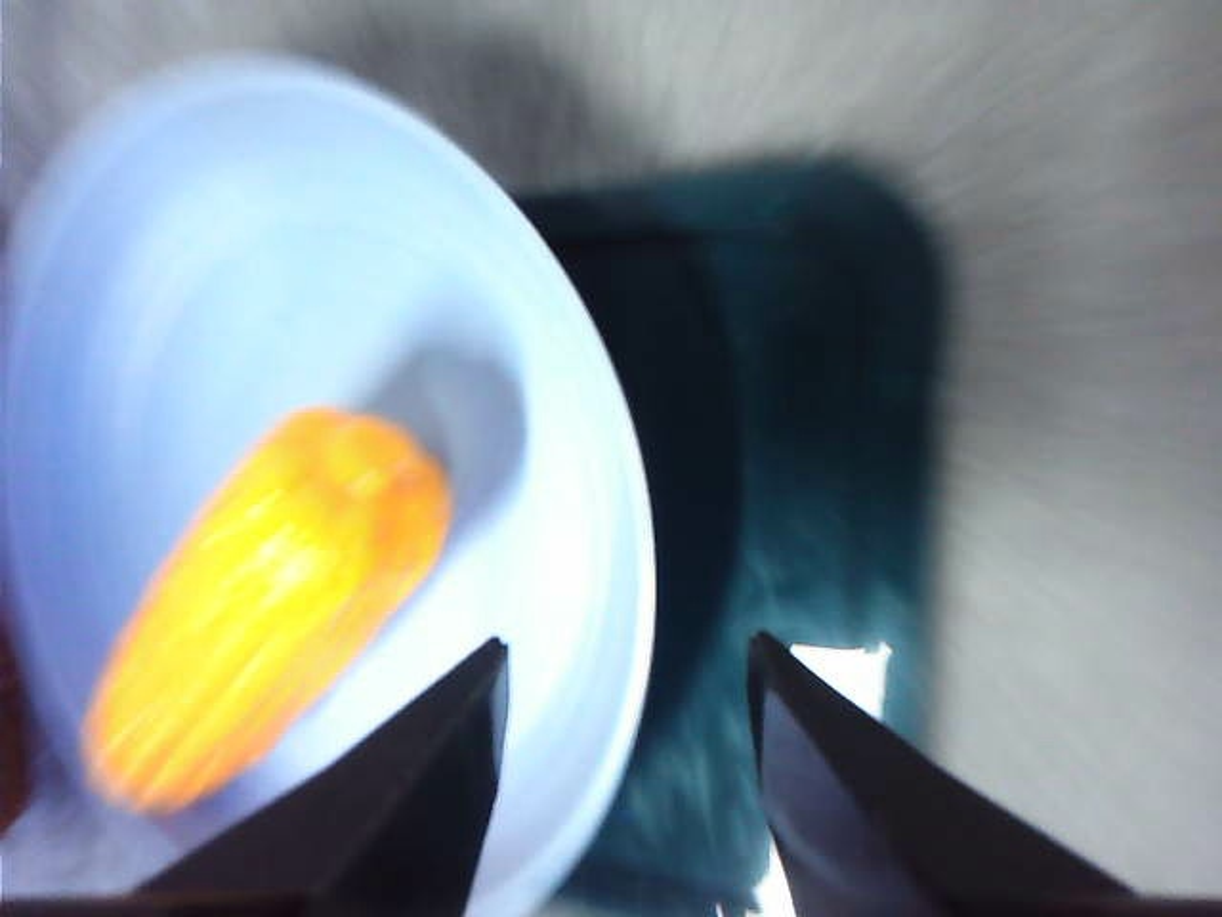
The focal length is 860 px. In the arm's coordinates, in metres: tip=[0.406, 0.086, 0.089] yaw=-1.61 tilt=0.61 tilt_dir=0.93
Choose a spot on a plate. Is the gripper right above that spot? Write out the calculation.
Plate: at (260, 243)
Going straight down, the gripper lands at: (771, 595)
Gap right in the picture ~ -0.125 m
Gap up in the picture ~ 0.077 m
Picture right, in the arm's axes = (cos(yaw), sin(yaw)) = (cos(-1.61), sin(-1.61)) = (-0.039, -0.999)
Picture up, in the arm's axes = (-sin(yaw), cos(yaw)) = (0.999, -0.039)
Move = gap right * picture right + gap up * picture up = -0.125 * (-0.039, -0.999) + 0.077 * (0.999, -0.039) = (0.082, 0.122) m
Goal = tip + move = (0.406, 0.086) + (0.082, 0.122) = (0.488, 0.208) m
Length of the move = sqrt(0.082**2 + 0.122**2) = 0.147 m
Lined up (within 0.02 m)? 0.147 >= 0.02, so no
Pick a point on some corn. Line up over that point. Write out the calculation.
Corn: at (316, 539)
Going straight down, the gripper lands at: (771, 595)
Gap right in the picture ~ -0.074 m
Gap up in the picture ~ 0.011 m
Picture right, in the arm's axes = (cos(yaw), sin(yaw)) = (cos(-1.61), sin(-1.61)) = (-0.039, -0.999)
Picture up, in the arm's axes = (-sin(yaw), cos(yaw)) = (0.999, -0.039)
Move = gap right * picture right + gap up * picture up = -0.074 * (-0.039, -0.999) + 0.011 * (0.999, -0.039) = (0.014, 0.073) m
Goal = tip + move = (0.406, 0.086) + (0.014, 0.073) = (0.420, 0.159) m
Length of the move = sqrt(0.014**2 + 0.073**2) = 0.074 m
Lined up before the move (within 0.02 m)? 0.074 >= 0.02, so no
